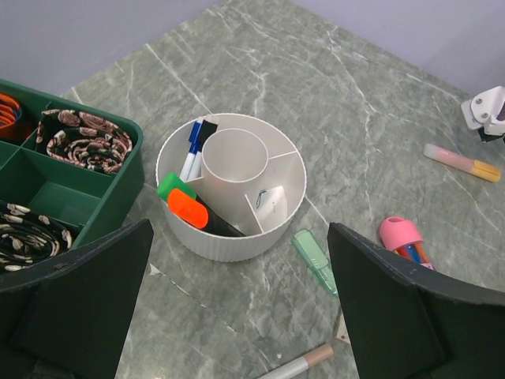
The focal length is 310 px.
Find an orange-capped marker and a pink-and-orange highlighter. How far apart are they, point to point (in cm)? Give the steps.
Orange-capped marker: at (183, 205), depth: about 25.1 cm
Pink-and-orange highlighter: at (400, 236), depth: about 35.8 cm
Gap across the image: about 23.2 cm
Depth gap = 35.8 - 25.1 = 10.7 cm
Total distance = sqrt(gap across the image^2 + depth gap^2) = sqrt(23.2^2 + 10.7^2) = 25.5 cm
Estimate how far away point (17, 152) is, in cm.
31.4
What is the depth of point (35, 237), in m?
0.297
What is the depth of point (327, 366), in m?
0.314
